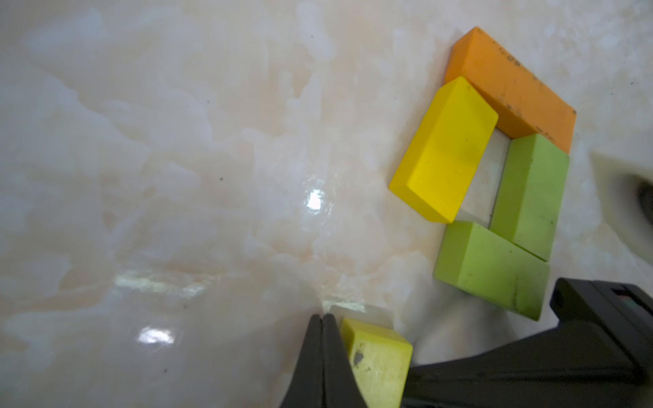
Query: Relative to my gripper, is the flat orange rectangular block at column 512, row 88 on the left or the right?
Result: Right.
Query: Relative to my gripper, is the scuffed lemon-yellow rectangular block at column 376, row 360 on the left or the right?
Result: Right.
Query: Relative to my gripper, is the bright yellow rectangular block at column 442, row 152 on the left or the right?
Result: Right.
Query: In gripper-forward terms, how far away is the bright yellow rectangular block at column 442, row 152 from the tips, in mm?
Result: 38 millimeters.
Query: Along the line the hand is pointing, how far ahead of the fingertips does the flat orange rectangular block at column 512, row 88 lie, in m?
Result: 0.069 meters.
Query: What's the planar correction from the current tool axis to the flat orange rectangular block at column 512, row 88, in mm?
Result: 99 millimeters right and 82 millimeters up.
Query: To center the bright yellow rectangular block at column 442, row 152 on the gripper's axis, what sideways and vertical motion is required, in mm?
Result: 53 millimeters right and 59 millimeters up.
